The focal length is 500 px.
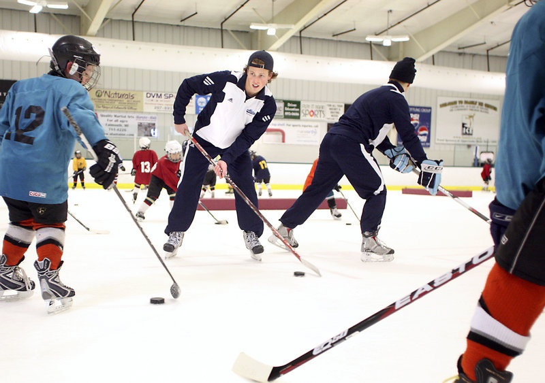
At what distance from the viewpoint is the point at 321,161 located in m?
3.14

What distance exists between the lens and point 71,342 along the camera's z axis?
146 centimetres

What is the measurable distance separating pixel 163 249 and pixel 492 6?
1026cm

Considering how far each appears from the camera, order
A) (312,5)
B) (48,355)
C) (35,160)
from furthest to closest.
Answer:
(312,5) → (35,160) → (48,355)

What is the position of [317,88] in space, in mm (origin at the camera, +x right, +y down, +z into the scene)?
(1351, -3087, 14969)

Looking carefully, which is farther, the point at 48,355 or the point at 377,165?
the point at 377,165

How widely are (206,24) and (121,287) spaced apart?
12.4m

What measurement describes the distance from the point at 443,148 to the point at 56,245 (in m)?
15.9

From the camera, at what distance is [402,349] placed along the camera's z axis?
1.44 metres

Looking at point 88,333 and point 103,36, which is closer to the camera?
point 88,333

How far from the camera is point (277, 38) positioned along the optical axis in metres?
12.1

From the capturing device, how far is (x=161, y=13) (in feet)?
41.4

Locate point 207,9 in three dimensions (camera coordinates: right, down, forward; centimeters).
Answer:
(-160, -447, 1234)

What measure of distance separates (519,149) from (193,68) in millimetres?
10796

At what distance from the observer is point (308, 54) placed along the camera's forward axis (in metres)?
14.7

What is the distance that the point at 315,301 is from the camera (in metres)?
1.99

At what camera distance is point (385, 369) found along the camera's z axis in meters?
1.29

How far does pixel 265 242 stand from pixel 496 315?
2.84m

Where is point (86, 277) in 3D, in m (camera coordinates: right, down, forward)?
(-0.87, 0.40, 2.33)

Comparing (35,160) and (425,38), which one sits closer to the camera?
(35,160)

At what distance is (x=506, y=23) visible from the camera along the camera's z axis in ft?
43.5

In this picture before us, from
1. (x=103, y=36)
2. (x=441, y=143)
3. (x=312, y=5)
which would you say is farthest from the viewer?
(x=441, y=143)

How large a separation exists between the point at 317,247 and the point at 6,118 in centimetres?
211
